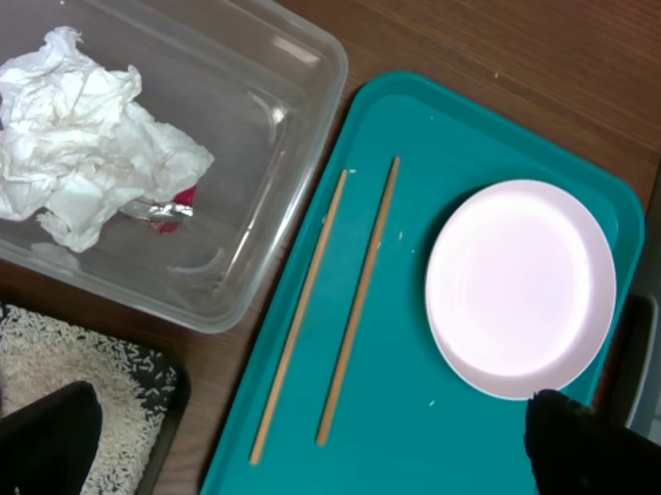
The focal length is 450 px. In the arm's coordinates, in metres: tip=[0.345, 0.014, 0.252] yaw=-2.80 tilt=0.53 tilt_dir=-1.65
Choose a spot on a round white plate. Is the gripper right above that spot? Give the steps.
Round white plate: at (521, 290)
Spot straight below the gripper: (238, 302)
Error right in the picture ≈ 0.248 m
Error up in the picture ≈ 0.005 m
Picture right, in the arm's axes = (cos(yaw), sin(yaw)) = (cos(-2.80), sin(-2.80)) = (-0.942, -0.335)
Picture up, in the arm's axes = (-sin(yaw), cos(yaw)) = (0.335, -0.942)
Move = error right × picture right + error up × picture up = 0.248 × (-0.942, -0.335) + 0.005 × (0.335, -0.942) = (-0.232, -0.088) m
Goal = tip + move = (0.345, 0.014) + (-0.232, -0.088) = (0.113, -0.074) m
Length of the move = √((-0.232)² + (-0.088)²) = 0.248 m
Lined up (within 0.02 m)? 0.248 ≥ 0.02, so no
